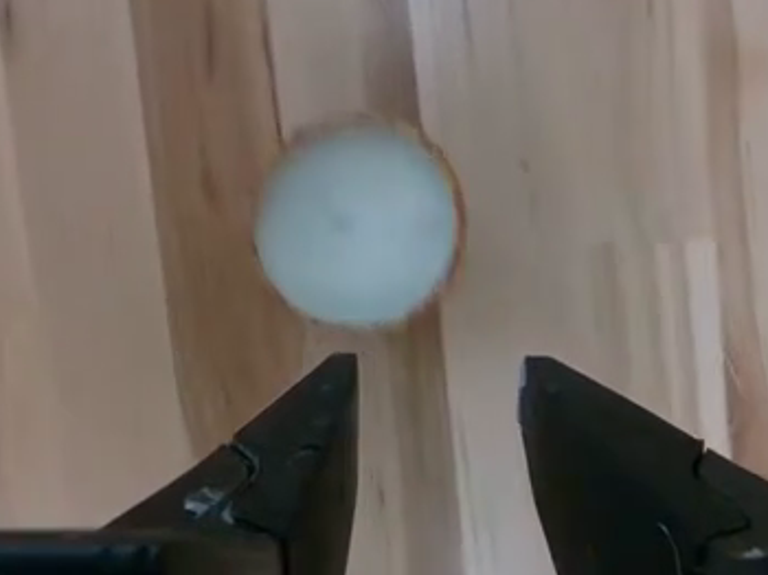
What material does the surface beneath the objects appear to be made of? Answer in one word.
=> Wood
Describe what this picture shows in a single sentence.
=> A round, pale object with a brownish edge sits on a wooden surface, with two black gripper fingers reaching in from the bottom.
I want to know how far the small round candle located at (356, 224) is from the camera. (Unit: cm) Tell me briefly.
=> 19.4 cm, roughly.
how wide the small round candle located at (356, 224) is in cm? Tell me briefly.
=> Something like 5.8 cm.
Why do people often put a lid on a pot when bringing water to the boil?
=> The lid traps heat, so the water boils sooner.
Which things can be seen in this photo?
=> A pale round object and two black gripper fingers.
